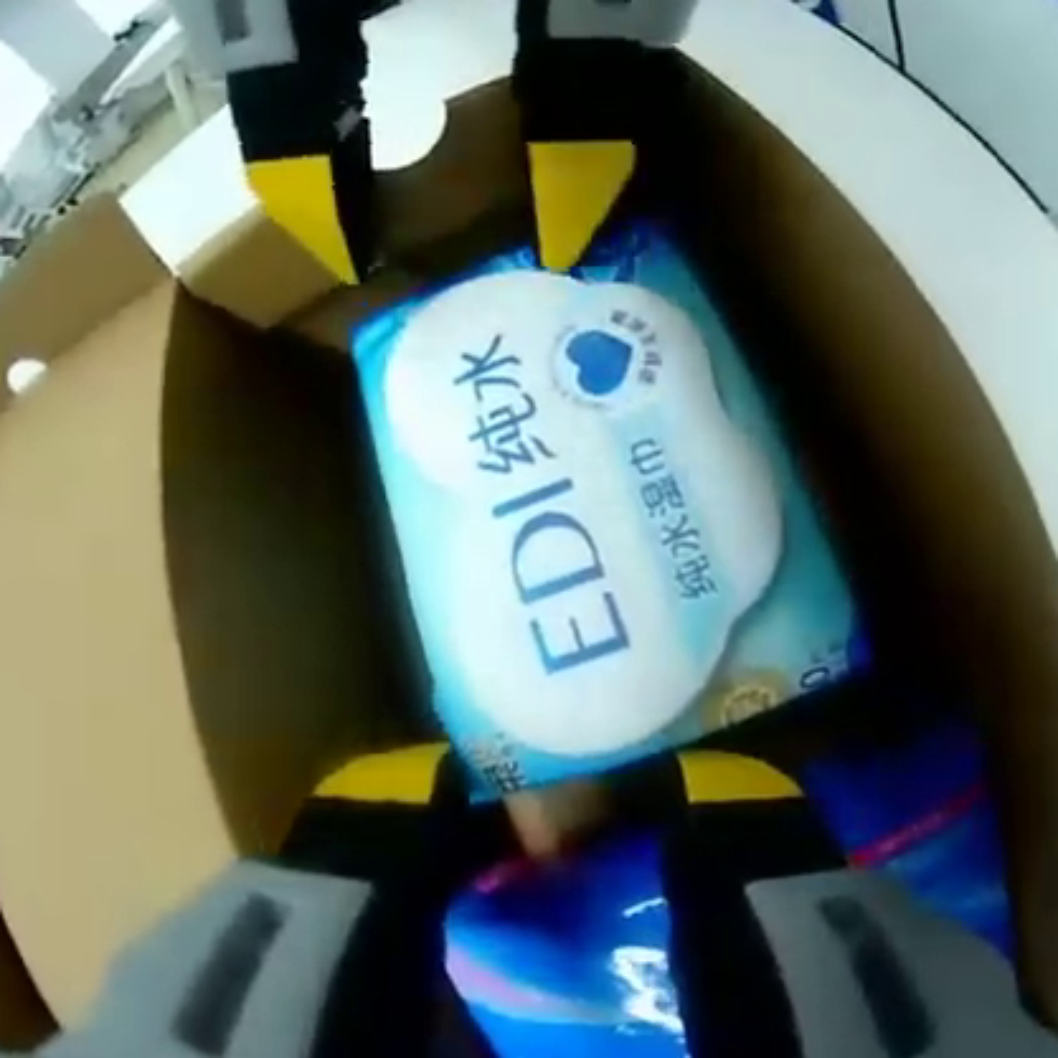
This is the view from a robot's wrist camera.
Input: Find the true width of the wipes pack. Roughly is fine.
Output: about 9 cm
